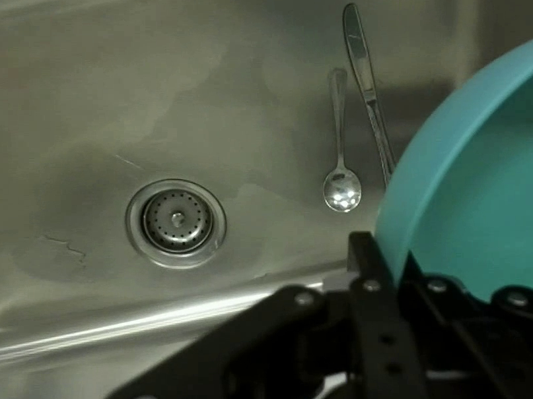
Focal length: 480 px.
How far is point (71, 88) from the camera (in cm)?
48.8
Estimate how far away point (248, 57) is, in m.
0.49
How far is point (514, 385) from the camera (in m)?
0.08
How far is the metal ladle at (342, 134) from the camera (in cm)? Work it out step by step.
Physical size ≈ 15.3 cm
Edges: (342, 68), (342, 212)
Size in pixels = 212 - 68 = 144 px
Distance = focal length · physical size / size in pixels = 480 · 15.3 / 144 = 51.0 cm
